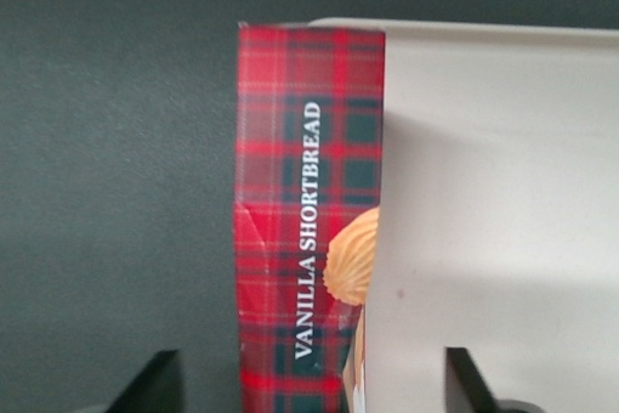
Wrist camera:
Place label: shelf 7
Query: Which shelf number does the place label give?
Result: The label gives shelf 7.
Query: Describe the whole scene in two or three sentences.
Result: A red and dark green tartan box labelled "VANILLA SHORTBREAD" stands out near the middle, against the left edge of a pale, off-white tray. The surface to the left is plain and dark grey. Two dark gripper fingers show at the bottom of the view.
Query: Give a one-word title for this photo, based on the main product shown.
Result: Shortbread
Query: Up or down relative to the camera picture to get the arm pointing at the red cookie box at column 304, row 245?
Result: up
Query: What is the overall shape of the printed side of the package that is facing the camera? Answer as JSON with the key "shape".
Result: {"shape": "rectangle"}
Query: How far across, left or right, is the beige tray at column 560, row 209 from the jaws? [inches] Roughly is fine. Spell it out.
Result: right five inches
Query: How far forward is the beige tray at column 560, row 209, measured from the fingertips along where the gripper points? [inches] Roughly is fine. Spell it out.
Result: three inches
